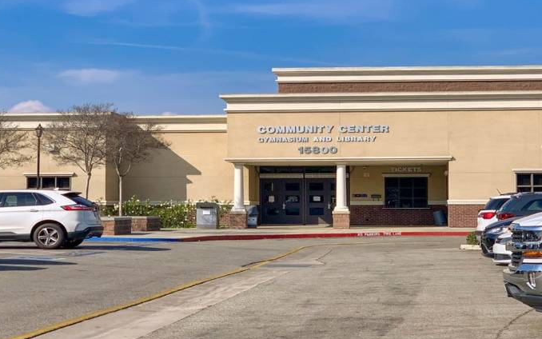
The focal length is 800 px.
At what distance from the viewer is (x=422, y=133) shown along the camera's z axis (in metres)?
38.9

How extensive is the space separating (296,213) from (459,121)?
10.0 metres

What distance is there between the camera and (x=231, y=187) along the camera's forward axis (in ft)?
141

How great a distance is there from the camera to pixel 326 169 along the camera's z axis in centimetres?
4273

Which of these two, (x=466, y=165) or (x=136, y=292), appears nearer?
(x=136, y=292)

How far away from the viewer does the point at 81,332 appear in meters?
9.59

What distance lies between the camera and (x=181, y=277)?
1591 cm

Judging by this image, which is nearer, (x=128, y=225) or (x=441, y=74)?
(x=128, y=225)

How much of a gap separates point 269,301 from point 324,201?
31.0 meters

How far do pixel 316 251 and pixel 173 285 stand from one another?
33.7 feet

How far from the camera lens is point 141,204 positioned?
42.3 meters

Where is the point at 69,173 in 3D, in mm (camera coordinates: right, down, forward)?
(-10521, 188, 41749)

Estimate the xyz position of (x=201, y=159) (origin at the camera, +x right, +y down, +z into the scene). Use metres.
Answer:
(-3.73, -0.54, 43.33)

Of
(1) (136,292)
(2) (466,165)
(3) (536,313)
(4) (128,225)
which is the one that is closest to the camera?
(3) (536,313)

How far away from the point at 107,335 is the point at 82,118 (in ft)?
104

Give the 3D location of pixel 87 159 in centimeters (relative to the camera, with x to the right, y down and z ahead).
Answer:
(-898, -49, 3923)

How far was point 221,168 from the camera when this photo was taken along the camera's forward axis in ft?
141

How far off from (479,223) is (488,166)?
18130 mm

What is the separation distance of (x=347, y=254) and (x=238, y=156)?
59.2ft

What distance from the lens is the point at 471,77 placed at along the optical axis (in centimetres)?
4251

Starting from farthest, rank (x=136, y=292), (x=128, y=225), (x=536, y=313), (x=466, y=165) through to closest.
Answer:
(x=466, y=165) → (x=128, y=225) → (x=136, y=292) → (x=536, y=313)

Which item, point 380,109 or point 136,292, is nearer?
point 136,292

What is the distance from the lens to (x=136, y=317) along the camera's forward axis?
10866 mm
